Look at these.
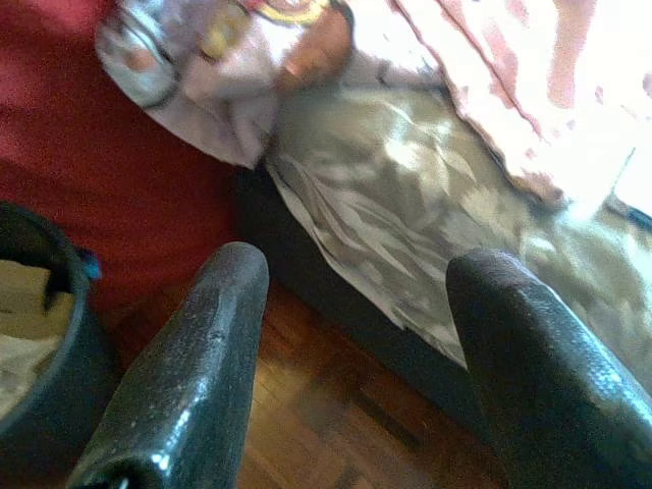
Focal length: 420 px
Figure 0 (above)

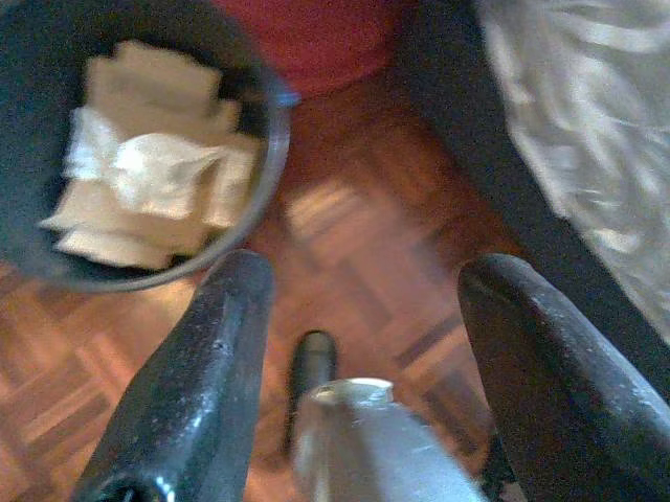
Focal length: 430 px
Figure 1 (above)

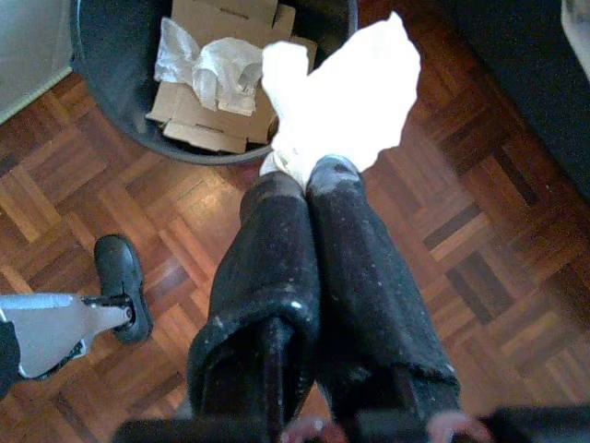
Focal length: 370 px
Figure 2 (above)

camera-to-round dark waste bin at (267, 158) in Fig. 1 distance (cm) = 39
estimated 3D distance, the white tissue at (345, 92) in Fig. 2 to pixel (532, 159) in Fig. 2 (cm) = 69
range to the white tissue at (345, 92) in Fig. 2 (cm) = 10
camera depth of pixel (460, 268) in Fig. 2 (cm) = 66
